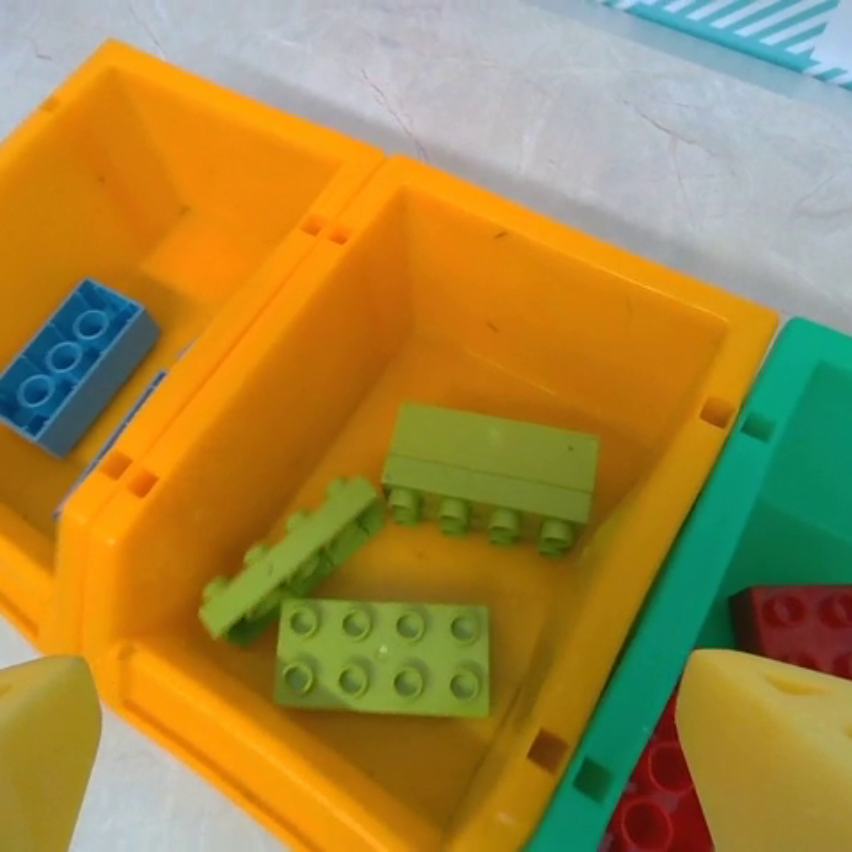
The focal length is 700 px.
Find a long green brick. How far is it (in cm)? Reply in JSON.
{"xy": [490, 465], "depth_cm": 21.5}
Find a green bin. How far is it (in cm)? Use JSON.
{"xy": [845, 499], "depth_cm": 20.4}
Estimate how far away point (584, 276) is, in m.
0.193
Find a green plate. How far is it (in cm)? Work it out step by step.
Location: (384, 657)
Endpoints: (276, 654), (491, 662)
Size in pixels = √((491 - 276)² + (662 - 654)²) = 215 px
Real size ≈ 6.4 cm
Distance = focal length · real size / size in pixels = 700 · 6.4 / 215 = 20.8 cm
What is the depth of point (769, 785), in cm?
7.3
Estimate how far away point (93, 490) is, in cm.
17.5
